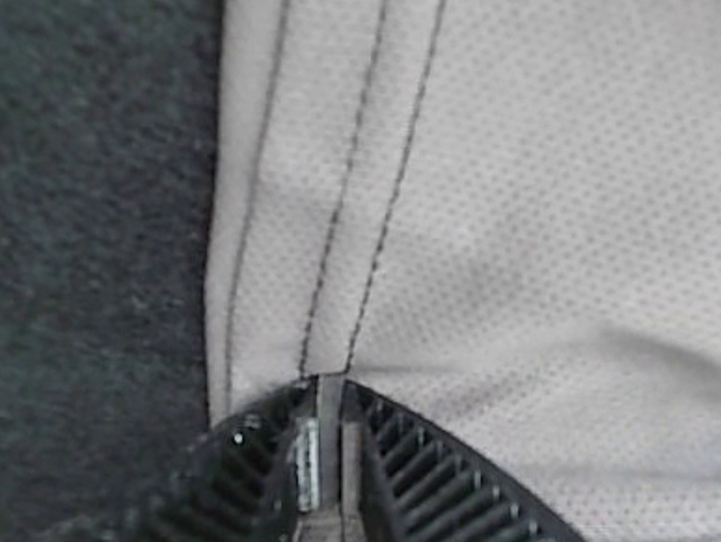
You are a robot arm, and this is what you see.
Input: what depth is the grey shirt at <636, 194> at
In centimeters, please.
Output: 12.7 centimeters
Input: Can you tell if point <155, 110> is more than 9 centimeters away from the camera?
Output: yes
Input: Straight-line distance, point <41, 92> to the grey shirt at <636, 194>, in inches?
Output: 3.4 inches
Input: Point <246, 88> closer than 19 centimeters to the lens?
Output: yes
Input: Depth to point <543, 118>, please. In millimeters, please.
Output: 124 millimeters
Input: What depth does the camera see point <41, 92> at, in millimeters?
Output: 119 millimeters
